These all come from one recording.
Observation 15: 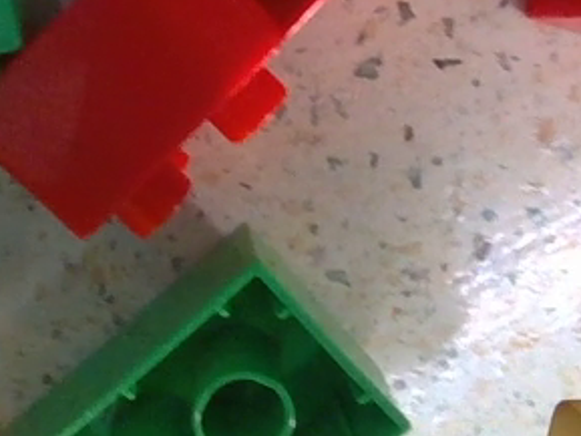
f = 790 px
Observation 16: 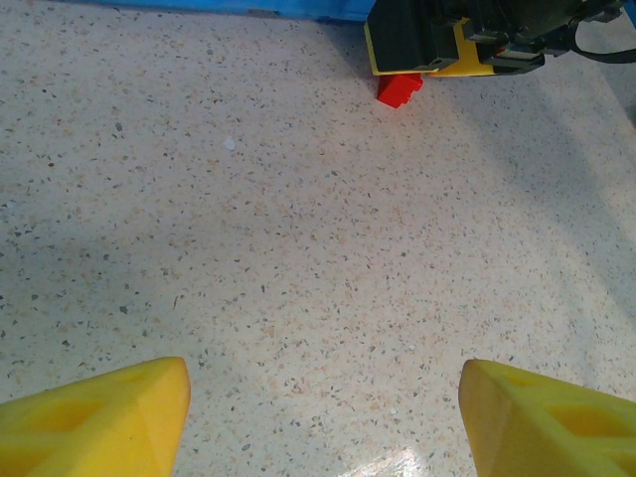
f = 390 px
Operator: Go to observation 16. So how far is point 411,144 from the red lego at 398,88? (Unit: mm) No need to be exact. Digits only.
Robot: 44
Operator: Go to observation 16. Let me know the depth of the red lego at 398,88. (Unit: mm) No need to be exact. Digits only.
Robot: 294
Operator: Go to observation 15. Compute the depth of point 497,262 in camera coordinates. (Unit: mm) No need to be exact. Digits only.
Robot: 127
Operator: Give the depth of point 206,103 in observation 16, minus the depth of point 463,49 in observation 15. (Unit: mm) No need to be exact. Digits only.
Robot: 130
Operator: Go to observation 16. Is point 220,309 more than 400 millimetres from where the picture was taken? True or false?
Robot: False.
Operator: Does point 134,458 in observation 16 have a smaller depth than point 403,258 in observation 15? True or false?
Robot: True.
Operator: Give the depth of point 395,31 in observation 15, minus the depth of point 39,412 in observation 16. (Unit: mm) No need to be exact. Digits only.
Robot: 50
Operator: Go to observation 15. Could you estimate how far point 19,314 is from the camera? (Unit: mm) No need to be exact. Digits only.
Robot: 119
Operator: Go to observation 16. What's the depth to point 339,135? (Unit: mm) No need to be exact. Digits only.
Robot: 282
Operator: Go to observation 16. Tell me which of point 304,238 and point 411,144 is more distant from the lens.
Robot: point 411,144
